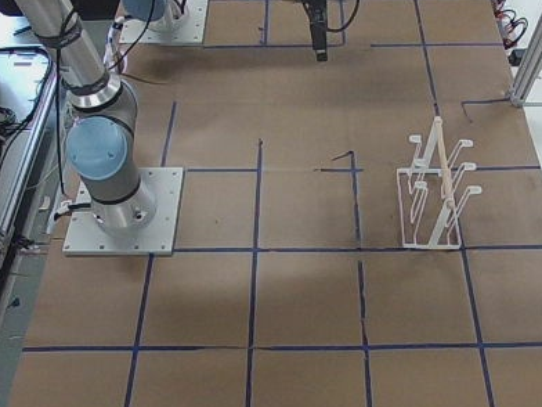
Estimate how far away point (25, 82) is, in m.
2.42
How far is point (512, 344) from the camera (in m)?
1.06
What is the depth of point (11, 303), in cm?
201.5
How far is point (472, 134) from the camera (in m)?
1.36
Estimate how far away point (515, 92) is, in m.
1.37
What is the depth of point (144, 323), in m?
1.09
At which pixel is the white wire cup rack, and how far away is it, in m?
(425, 223), 1.202 m
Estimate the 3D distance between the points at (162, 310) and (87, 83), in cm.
48.8
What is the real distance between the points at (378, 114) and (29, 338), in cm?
102.6
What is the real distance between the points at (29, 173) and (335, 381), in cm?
183.7
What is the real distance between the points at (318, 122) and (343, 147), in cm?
11.3
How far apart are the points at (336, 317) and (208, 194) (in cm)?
45.8
